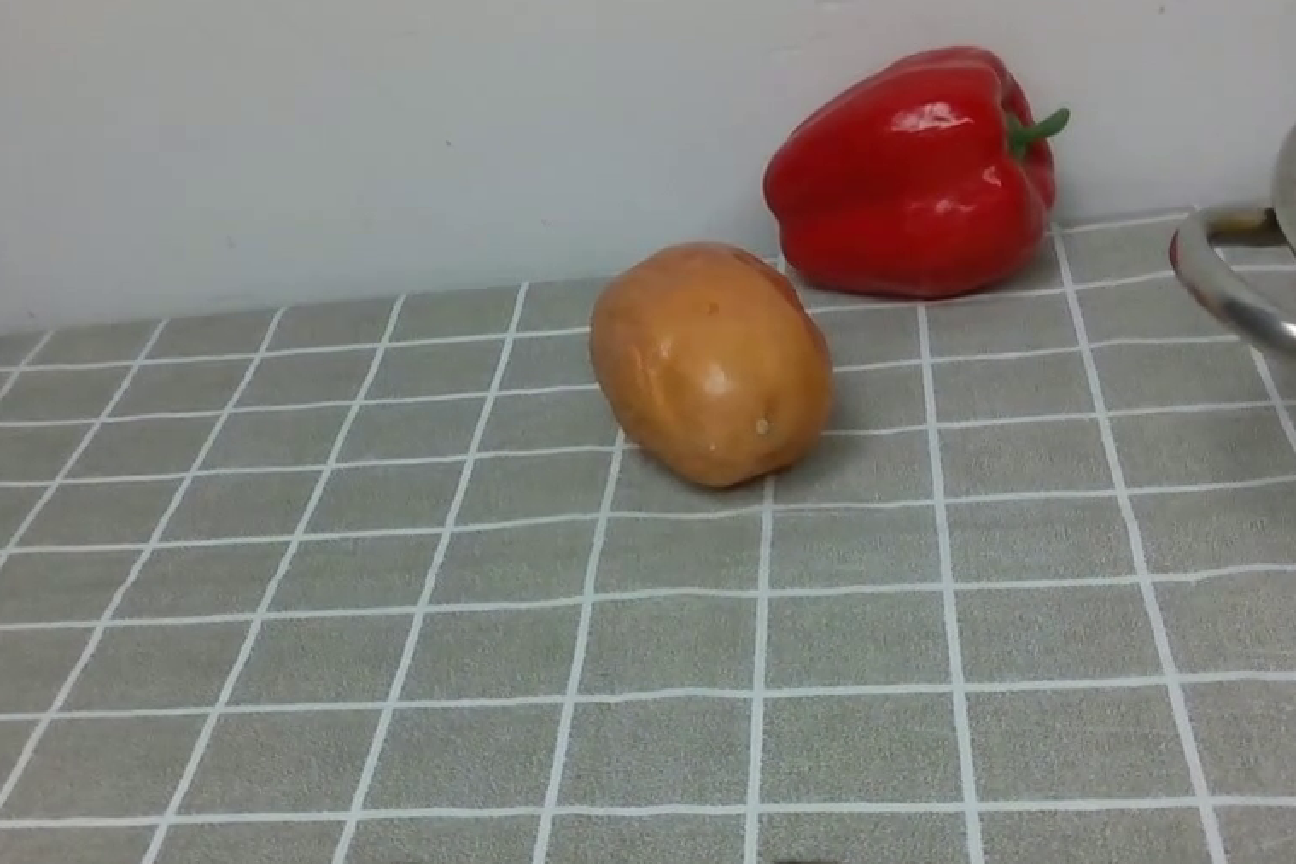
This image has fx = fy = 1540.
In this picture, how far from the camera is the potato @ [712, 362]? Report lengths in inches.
16.1 inches from the camera.
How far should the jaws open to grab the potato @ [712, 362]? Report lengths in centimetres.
6.0 centimetres
